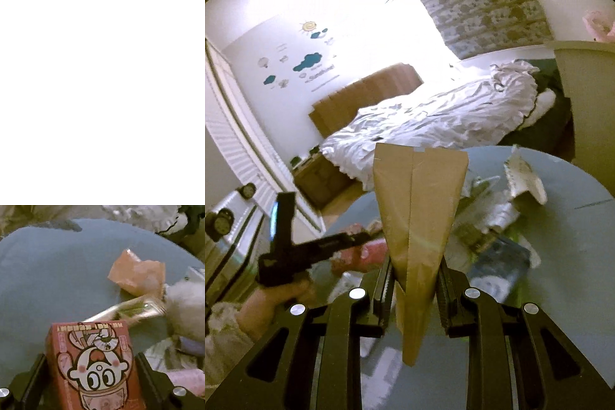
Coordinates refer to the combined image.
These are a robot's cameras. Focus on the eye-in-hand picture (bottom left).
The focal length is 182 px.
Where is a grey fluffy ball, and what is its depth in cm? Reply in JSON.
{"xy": [196, 310], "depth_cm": 14.7}
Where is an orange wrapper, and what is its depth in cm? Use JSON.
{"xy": [137, 276], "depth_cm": 17.8}
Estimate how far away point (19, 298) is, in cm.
14.2
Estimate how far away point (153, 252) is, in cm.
26.5
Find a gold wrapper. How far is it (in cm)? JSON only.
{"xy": [134, 307], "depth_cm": 16.8}
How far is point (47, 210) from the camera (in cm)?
36.7
